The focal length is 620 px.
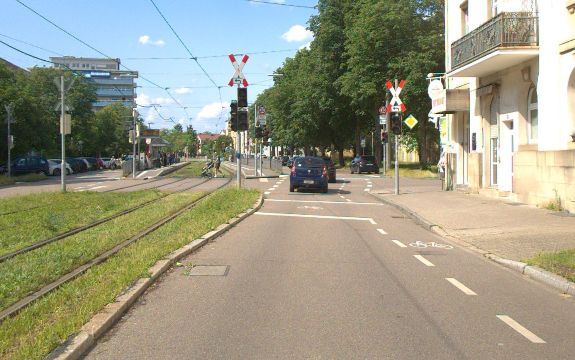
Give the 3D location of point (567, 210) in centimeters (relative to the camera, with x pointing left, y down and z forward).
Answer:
(-718, 74, 1580)

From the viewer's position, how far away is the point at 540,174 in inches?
686

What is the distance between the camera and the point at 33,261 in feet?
29.1

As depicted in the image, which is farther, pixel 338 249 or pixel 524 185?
pixel 524 185

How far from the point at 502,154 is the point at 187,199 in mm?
10643

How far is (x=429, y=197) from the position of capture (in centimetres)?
2200

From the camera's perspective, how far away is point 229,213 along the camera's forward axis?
48.2ft

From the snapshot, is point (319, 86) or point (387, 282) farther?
point (319, 86)

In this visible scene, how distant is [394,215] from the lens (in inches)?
680

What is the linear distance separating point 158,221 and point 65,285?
7677 millimetres

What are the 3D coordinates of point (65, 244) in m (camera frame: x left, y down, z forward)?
(3.63, 1.00, 10.40)

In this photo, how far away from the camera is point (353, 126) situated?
6557 centimetres

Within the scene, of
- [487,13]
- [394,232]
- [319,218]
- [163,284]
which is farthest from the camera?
[487,13]

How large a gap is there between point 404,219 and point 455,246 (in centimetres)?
476

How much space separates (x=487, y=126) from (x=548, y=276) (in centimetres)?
1516

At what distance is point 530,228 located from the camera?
509 inches

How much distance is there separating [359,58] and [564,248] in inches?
1440

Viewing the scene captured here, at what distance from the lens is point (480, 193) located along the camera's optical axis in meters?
21.9

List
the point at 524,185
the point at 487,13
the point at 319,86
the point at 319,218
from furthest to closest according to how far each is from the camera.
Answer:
1. the point at 319,86
2. the point at 487,13
3. the point at 524,185
4. the point at 319,218

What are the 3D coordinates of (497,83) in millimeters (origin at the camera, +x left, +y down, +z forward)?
(-7130, -3104, 20803)

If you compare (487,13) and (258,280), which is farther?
(487,13)

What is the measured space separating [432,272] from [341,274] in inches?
51.3

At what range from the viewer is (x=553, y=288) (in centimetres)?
770
